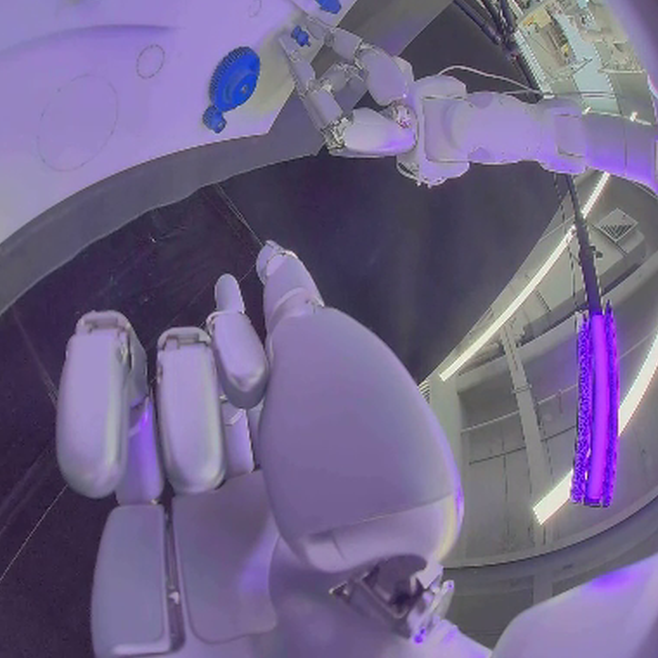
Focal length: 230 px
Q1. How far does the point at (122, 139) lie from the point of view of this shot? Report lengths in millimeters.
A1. 117

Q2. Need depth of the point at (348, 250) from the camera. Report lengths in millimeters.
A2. 909

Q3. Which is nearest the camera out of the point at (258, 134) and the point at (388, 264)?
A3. point at (258, 134)

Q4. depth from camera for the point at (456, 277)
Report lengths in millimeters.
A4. 933

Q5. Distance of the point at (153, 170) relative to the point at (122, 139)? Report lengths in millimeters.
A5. 67

